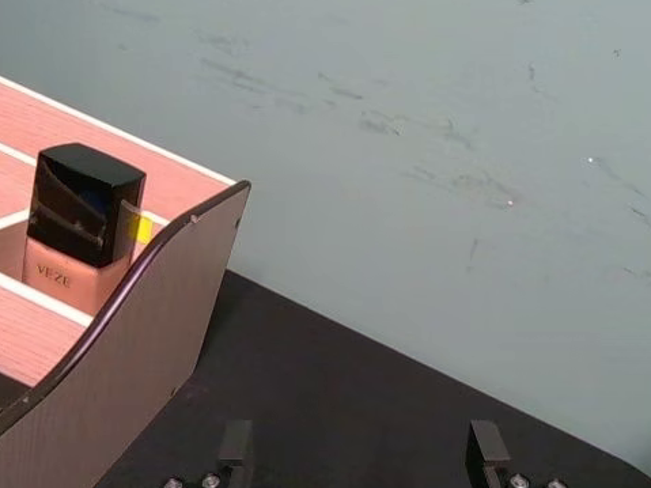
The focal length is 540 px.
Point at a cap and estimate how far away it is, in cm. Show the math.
Location: (87, 192)
Edges: (76, 258), (94, 149)
Apparent span = √((94 - 76)² + (258 - 149)²) = 110 px
True span ≈ 4.8 cm
Depth = focal length × true span / apparent span = 540 × 4.8 / 110 = 23.6 cm
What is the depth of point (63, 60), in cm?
47.5
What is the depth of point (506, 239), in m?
0.43
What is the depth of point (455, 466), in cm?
36.3
